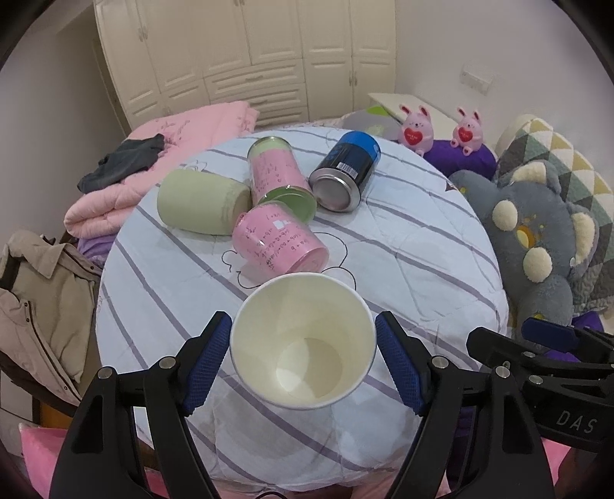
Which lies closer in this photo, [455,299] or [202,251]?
[455,299]

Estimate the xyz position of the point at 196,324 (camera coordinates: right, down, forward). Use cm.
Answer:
(-10.2, 6.9, 20.6)

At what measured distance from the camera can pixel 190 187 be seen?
0.792ft

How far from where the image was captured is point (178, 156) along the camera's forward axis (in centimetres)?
80.8

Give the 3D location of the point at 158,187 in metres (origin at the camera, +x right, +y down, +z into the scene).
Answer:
(-0.269, -0.122, 0.373)

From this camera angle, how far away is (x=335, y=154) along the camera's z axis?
259mm

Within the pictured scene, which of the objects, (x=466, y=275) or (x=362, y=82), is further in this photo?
(x=362, y=82)

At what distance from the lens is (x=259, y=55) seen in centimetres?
130.0

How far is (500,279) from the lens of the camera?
8.33 inches

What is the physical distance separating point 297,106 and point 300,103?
3.1 cm

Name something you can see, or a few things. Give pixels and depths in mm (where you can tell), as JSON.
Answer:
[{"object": "grey plush", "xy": [537, 237]}, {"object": "white paper cup", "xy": [303, 342], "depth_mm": 145}, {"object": "beige jacket", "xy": [38, 306]}, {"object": "green cup", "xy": [199, 207], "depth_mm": 240}, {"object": "striped white cloth", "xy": [421, 237], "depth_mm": 245}, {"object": "pink-and-green tin", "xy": [276, 172], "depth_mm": 239}]

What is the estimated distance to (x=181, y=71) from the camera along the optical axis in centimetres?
125.2

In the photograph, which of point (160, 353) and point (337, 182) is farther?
point (337, 182)

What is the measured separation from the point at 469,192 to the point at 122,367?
2.873 ft

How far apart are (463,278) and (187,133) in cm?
119.3

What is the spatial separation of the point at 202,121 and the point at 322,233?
3.802 ft

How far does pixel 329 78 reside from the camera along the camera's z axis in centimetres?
151.0

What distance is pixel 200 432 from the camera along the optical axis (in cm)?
14.1
